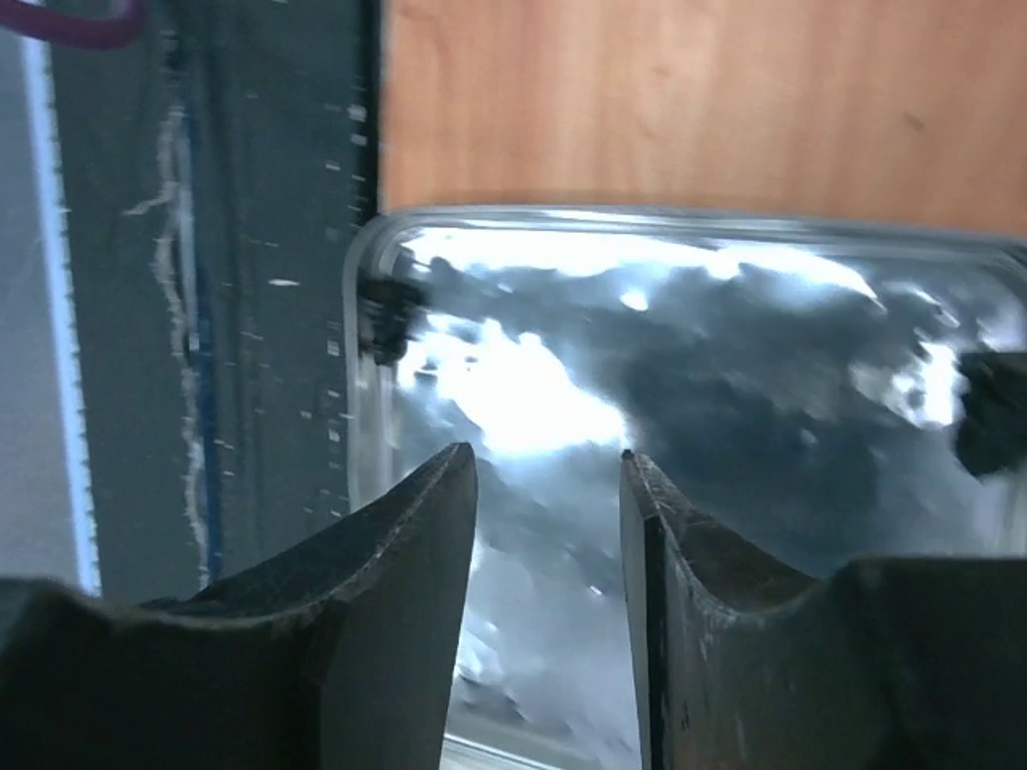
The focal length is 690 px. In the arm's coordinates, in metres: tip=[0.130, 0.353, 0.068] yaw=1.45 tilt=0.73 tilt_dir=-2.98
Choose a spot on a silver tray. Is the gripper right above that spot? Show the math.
Silver tray: at (732, 344)
Spot straight below the gripper: (596, 414)
Offset right in the image ≈ 0.037 m
Offset up in the image ≈ 0.021 m
Image right, in the arm's axes = (cos(yaw), sin(yaw)) = (cos(1.45), sin(1.45)) = (0.121, 0.993)
Image up, in the arm's axes = (-sin(yaw), cos(yaw)) = (-0.993, 0.121)
Move = offset right × image right + offset up × image up = 0.037 × (0.121, 0.993) + 0.021 × (-0.993, 0.121) = (-0.016, 0.039) m
Target = tip + move = (0.130, 0.353) + (-0.016, 0.039) = (0.114, 0.392) m
Length of the move = √((-0.016)² + 0.039²) = 0.042 m
Lined up (within 0.02 m)? 0.042 ≥ 0.02, so no
